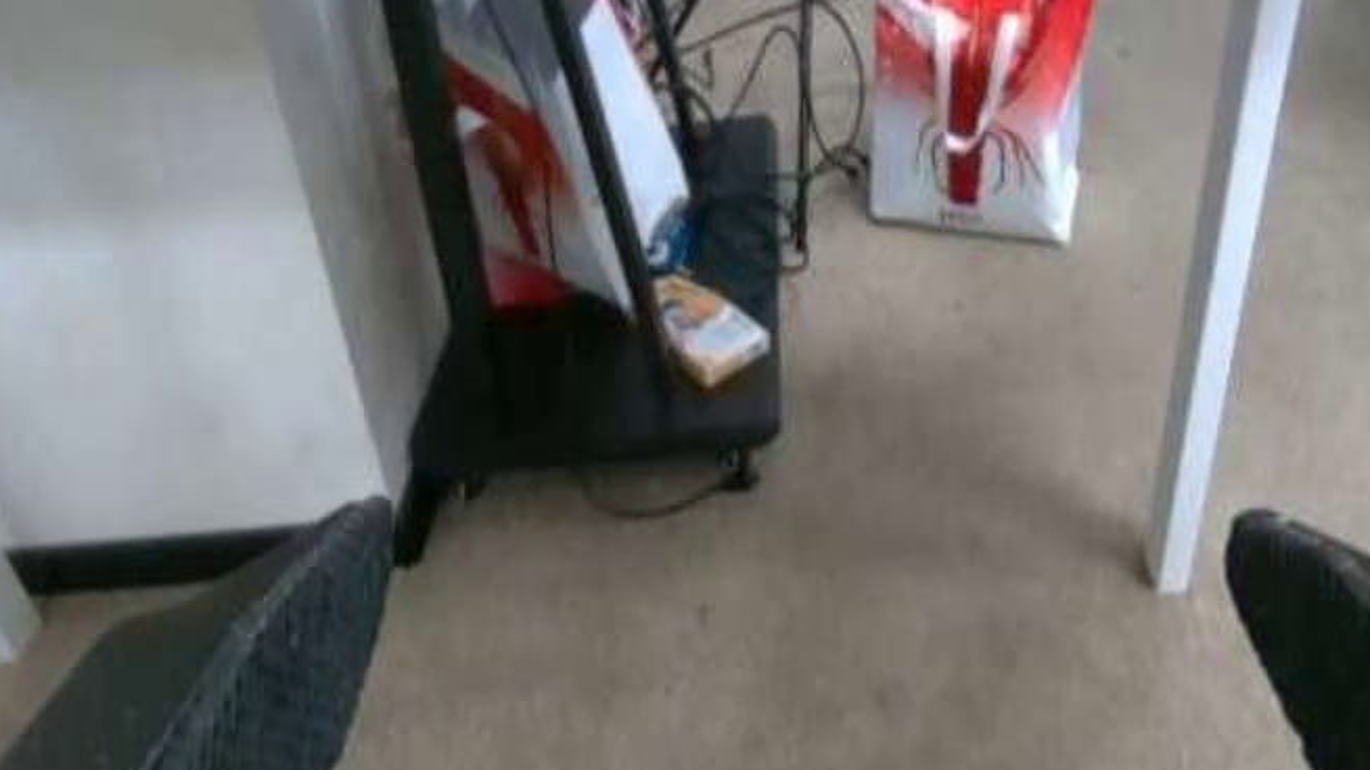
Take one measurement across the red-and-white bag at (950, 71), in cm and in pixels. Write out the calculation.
Physical size ≈ 26.4 cm
Edges: (877, 64), (1078, 85)
Size in pixels = sqrt((1078 - 877)^2 + (85 - 64)^2) = 202 px
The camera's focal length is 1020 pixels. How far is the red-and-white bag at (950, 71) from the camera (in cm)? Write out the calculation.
Distance from the camera = focal length * physical size / size in pixels = 1020 * 26.4 / 202 = 133.3 cm
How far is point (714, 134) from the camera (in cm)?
154.1
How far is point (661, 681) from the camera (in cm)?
95.5
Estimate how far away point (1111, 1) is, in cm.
200.2
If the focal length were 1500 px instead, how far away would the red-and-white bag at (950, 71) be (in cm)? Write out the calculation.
Distance from the camera = focal length * physical size / size in pixels = 1500 * 26.4 / 202 = 196.0 cm
